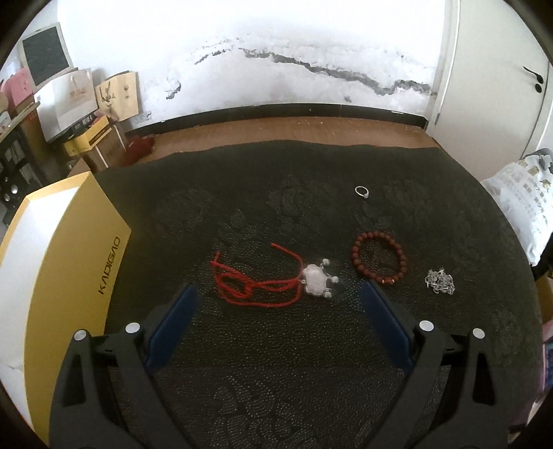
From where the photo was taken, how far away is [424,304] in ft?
0.576

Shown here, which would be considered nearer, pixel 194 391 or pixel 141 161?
pixel 194 391

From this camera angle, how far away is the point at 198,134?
129.9cm

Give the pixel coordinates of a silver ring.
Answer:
(362, 191)

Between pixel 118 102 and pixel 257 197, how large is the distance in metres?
1.454

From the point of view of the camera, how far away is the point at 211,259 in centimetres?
22.0

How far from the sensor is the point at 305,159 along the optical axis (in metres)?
0.324

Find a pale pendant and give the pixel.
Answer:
(316, 280)

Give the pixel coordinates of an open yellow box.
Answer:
(55, 276)

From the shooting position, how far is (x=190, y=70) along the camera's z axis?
1042 millimetres

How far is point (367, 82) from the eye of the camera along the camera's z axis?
1174 mm

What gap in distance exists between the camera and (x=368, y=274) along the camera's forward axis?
198mm

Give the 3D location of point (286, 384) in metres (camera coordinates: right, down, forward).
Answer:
(0.008, 0.136, 0.142)

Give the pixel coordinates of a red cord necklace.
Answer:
(249,282)

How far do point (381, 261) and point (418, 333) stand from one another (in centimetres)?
16.0

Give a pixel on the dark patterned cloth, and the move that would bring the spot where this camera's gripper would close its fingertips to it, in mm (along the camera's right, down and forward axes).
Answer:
[276,345], offset (0, 72, 34)

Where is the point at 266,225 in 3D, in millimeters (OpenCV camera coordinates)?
(-13, 1, 246)

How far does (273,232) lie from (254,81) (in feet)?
4.405

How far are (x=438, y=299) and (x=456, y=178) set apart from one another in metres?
0.285

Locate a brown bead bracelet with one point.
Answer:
(378,257)

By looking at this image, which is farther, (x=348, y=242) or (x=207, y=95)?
(x=207, y=95)

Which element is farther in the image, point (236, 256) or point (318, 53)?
point (318, 53)

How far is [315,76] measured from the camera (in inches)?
45.56
